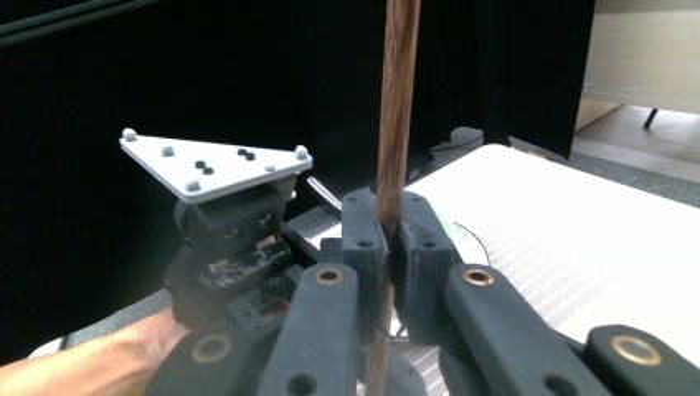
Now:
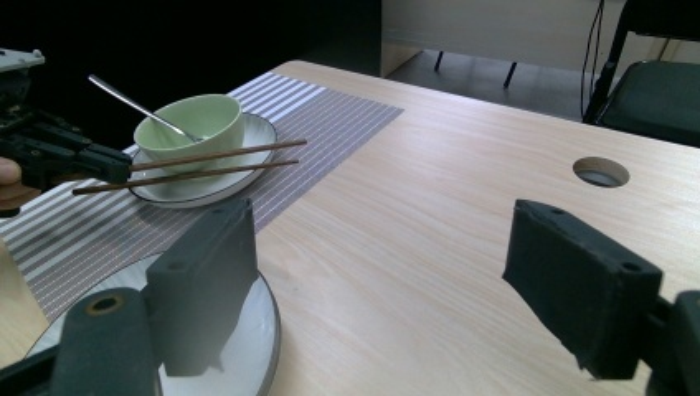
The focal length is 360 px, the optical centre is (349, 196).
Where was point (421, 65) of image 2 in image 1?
[624, 120]
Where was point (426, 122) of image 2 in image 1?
out of view
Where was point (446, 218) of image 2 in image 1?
out of view
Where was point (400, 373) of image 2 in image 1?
out of view
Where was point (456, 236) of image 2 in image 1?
out of view
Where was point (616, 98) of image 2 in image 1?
out of view
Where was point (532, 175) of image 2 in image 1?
out of view
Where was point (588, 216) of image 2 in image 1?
out of view
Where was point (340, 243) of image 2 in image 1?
out of view
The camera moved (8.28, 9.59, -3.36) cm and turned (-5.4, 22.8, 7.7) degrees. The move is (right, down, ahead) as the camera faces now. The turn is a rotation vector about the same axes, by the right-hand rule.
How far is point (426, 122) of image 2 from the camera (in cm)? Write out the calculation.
Same point in image 1: out of view, so can't triangulate
Depth by eye ~ 47.2 cm
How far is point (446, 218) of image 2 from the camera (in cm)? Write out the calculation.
Same point in image 1: out of view, so can't triangulate
Depth by eye ~ 34.6 cm
